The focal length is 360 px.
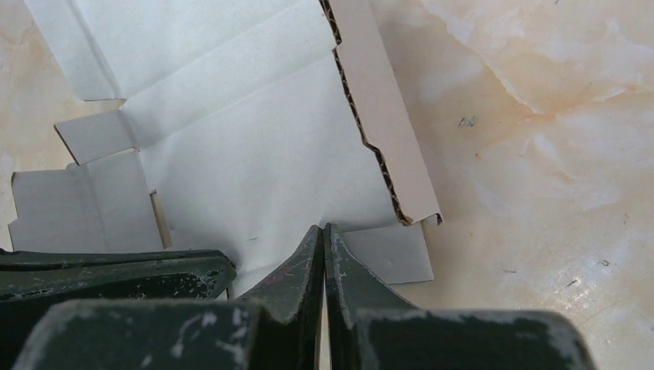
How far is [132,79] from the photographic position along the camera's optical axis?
0.174 m

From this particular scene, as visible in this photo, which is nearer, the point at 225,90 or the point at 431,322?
the point at 431,322

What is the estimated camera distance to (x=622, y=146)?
107mm

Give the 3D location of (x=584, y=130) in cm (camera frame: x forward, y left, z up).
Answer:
(11.0, -8.1, 1.7)

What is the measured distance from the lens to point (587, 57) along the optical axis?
0.358 ft

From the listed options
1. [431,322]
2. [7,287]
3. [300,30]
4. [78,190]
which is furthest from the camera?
[78,190]

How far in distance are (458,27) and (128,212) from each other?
0.164m

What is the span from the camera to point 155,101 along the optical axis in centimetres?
17.1

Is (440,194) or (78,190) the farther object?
(78,190)

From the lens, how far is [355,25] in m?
0.132

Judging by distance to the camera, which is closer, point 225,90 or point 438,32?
point 438,32

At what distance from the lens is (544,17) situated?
0.371 feet

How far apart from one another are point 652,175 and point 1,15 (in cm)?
31.2

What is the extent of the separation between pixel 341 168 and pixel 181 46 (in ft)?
0.305

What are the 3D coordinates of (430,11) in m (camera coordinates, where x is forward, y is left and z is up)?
(0.125, -0.036, 0.061)

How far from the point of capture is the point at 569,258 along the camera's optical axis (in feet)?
0.368

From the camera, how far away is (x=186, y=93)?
16.4 centimetres

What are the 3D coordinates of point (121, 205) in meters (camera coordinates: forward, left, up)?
(0.175, 0.098, -0.010)

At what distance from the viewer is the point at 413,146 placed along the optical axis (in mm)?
128

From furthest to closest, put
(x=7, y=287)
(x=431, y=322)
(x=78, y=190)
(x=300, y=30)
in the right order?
(x=78, y=190), (x=300, y=30), (x=7, y=287), (x=431, y=322)

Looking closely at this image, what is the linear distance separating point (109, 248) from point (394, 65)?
14.9cm

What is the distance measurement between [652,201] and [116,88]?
0.219 m
